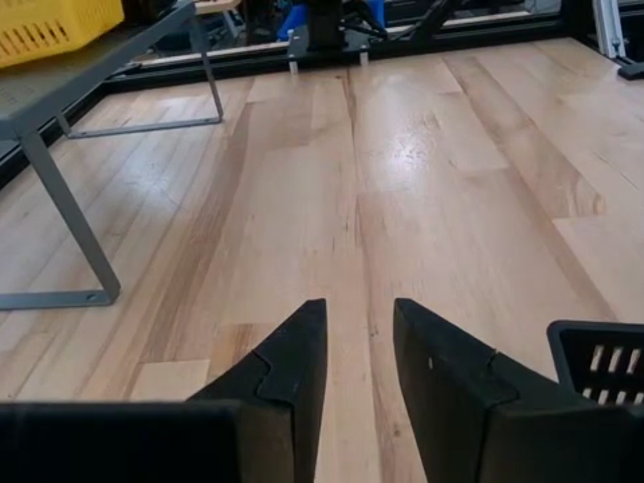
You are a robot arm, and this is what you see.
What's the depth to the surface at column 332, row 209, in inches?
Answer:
14.1
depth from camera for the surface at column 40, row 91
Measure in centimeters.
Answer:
25.0
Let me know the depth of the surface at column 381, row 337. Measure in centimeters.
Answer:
25.0
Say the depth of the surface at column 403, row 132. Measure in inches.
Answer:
17.9
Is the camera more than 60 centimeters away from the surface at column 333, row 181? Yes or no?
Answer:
No.
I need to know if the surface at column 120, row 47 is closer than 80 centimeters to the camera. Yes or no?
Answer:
Yes.
